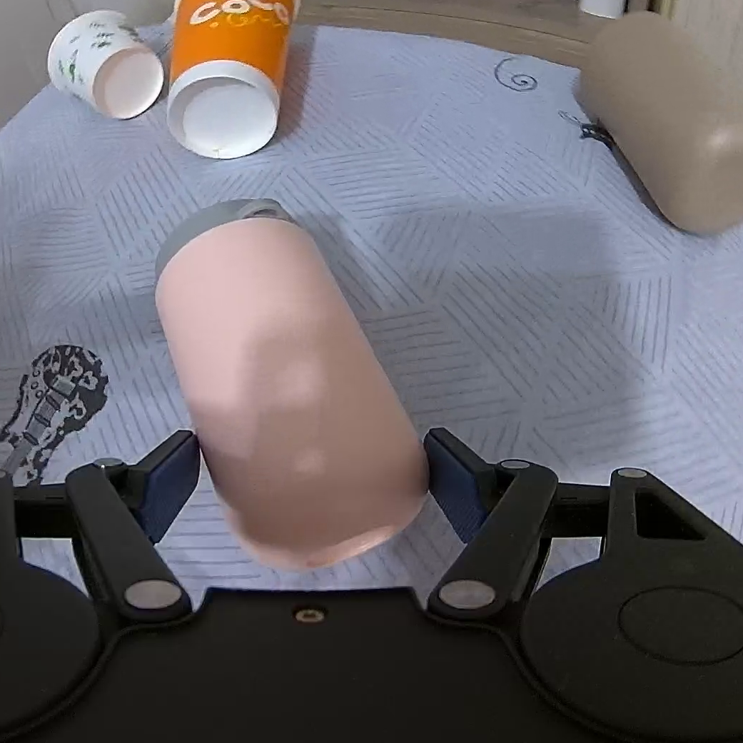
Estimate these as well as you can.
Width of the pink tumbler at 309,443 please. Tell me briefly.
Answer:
Approximately 4.9 centimetres.
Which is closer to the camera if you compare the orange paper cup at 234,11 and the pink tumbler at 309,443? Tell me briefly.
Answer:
The nearer one is the pink tumbler.
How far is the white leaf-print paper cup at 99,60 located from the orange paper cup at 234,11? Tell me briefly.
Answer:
I'd say 9.8 centimetres.
